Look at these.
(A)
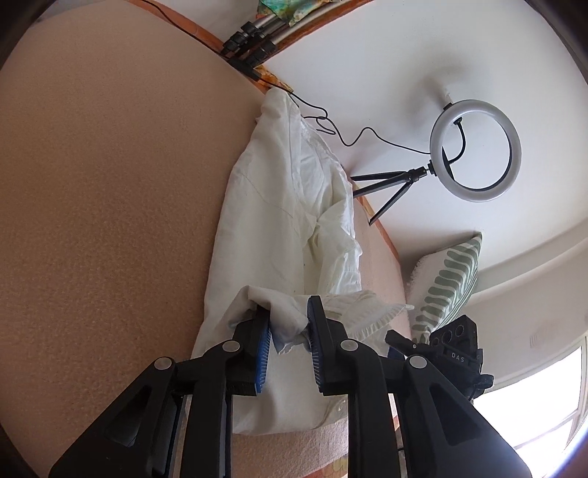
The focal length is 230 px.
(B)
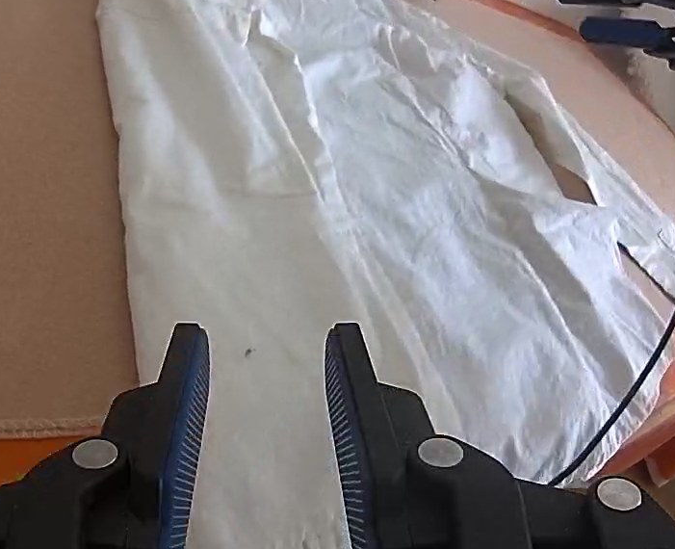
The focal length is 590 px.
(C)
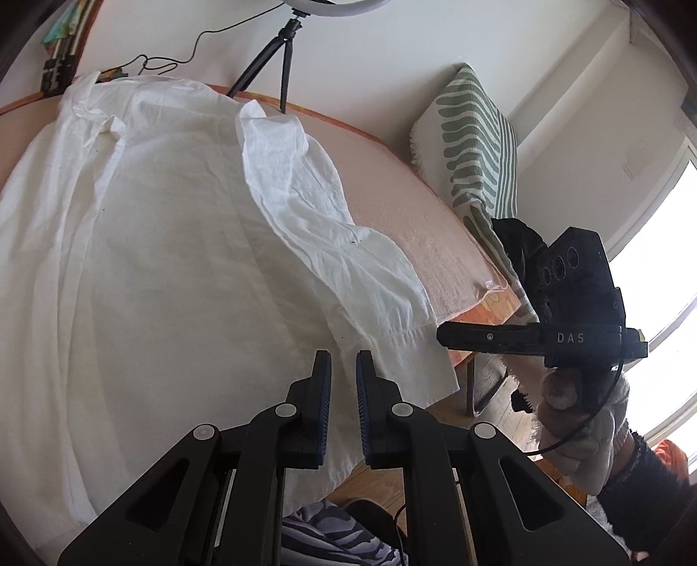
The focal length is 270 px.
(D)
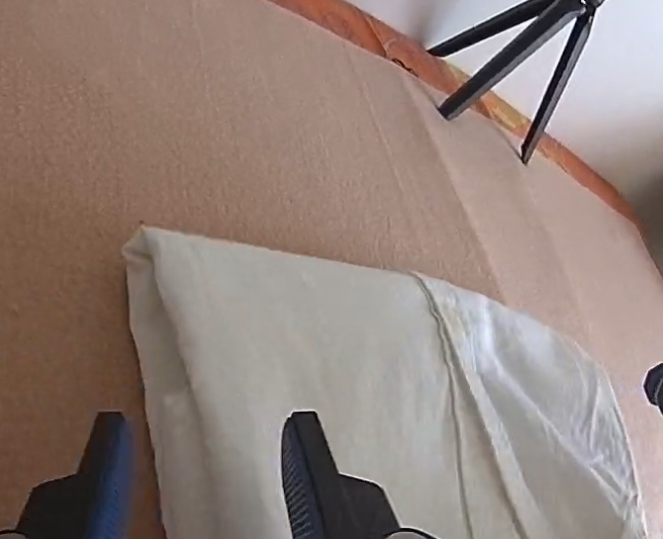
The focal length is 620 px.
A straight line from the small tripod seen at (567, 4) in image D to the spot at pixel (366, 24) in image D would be 17.9 cm long.
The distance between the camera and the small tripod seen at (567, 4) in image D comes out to 46.6 cm.
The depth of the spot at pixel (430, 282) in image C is 30.3 cm.
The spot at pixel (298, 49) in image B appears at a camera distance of 41.5 cm.
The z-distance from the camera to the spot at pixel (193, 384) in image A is 6.0 cm.
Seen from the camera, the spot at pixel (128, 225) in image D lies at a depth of 21.4 cm.
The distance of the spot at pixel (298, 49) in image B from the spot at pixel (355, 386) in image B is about 36.3 cm.
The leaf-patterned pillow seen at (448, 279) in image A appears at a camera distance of 77.2 cm.
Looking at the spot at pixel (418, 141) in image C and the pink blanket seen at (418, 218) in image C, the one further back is the spot at pixel (418, 141) in image C.
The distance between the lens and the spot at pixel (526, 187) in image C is 114.8 cm.
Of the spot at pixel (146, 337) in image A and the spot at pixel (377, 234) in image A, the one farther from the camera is the spot at pixel (377, 234) in image A.
